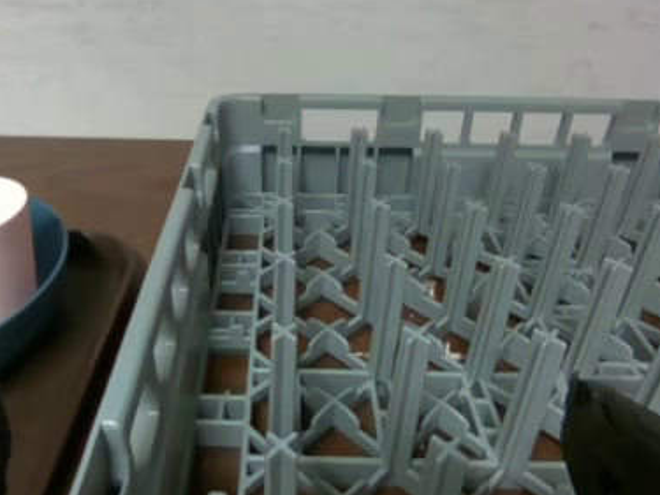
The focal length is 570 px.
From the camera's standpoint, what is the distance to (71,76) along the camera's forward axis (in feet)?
1.819

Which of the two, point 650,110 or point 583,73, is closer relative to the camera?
point 650,110

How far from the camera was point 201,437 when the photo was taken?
0.279m

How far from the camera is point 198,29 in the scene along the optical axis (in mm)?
536

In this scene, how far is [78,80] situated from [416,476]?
0.497 meters

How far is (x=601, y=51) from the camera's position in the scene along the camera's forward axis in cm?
56.5

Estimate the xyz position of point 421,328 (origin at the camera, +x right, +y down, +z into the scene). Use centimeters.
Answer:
(5.6, 5.0, 36.6)

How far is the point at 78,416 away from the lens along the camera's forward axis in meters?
0.285

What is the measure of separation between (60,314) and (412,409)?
0.227m

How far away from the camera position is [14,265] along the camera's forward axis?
0.295 metres

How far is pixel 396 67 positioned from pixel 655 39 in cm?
24.2

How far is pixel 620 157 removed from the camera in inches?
17.48

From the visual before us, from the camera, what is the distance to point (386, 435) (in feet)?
0.886

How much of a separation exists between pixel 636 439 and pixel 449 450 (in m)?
0.172

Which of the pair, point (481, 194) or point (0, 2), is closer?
point (481, 194)

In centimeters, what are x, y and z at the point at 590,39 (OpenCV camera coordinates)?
(24.6, -19.8, 55.9)

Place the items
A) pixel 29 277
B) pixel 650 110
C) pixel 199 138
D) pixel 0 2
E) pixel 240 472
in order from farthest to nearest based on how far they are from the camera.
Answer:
pixel 0 2 > pixel 650 110 > pixel 199 138 > pixel 29 277 > pixel 240 472

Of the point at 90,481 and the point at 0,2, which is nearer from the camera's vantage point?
the point at 90,481

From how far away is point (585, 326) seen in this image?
31.8cm

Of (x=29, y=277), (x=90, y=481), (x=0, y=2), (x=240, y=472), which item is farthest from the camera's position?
(x=0, y=2)

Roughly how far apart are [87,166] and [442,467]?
43.8cm

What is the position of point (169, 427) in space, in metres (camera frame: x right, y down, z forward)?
(-0.067, 0.075, 0.236)

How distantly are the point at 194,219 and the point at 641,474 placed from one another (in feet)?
0.845
